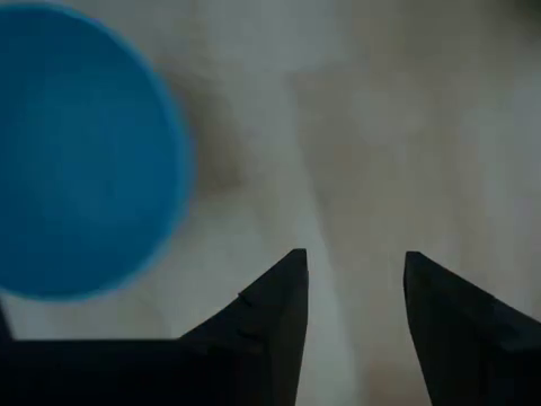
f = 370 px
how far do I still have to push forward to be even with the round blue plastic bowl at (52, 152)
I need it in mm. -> Roughly 141 mm
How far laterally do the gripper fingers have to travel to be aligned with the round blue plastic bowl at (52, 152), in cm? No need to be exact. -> 19 cm left
